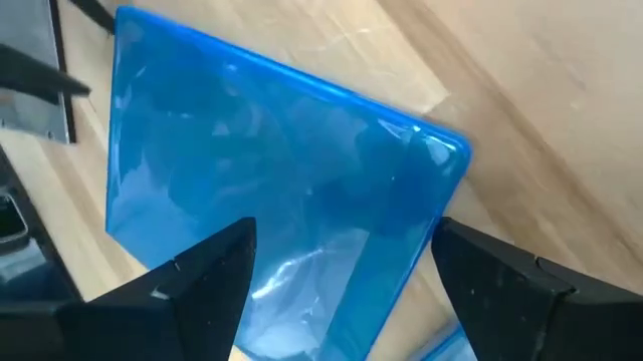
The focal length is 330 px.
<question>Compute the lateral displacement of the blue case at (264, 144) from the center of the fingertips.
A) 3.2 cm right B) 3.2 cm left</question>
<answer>B</answer>
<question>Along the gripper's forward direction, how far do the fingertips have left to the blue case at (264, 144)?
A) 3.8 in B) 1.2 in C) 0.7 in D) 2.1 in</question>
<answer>B</answer>
